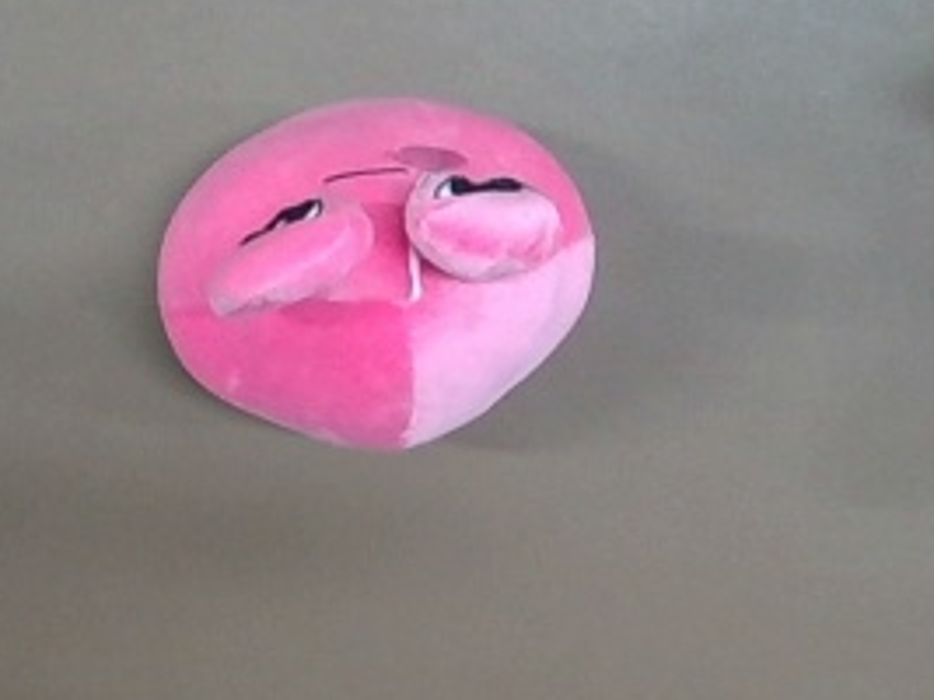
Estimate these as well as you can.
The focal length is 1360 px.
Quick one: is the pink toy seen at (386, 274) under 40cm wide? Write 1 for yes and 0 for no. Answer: 1
